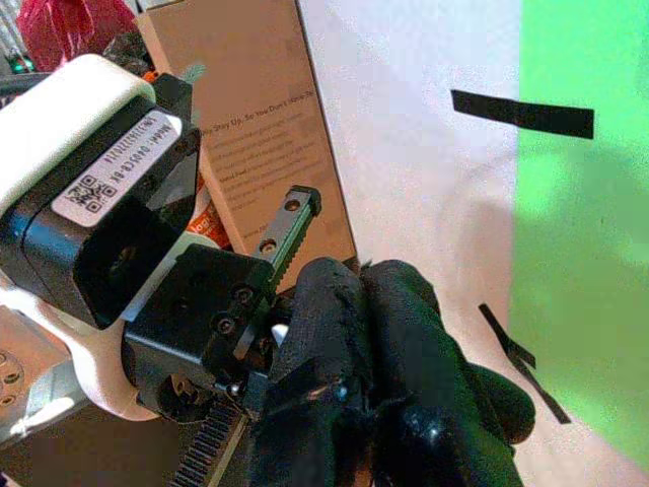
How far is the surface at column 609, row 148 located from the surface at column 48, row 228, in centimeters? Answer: 27.4 cm
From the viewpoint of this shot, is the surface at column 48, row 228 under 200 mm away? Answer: yep
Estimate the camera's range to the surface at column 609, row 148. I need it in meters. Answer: 0.234 m
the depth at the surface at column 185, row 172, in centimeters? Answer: 10.2 cm
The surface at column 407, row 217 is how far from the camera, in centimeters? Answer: 49.0 cm
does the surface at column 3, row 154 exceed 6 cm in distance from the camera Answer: yep
